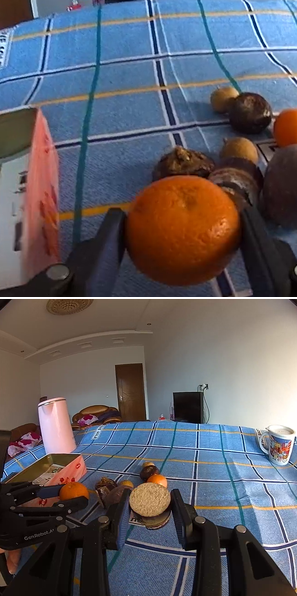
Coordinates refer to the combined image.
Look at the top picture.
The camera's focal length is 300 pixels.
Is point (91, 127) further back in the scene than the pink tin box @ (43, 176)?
yes
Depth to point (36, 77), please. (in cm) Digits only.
36.7
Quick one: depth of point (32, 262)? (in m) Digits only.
0.118
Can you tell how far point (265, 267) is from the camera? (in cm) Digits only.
8.0
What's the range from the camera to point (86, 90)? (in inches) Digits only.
12.9
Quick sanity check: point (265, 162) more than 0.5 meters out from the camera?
no
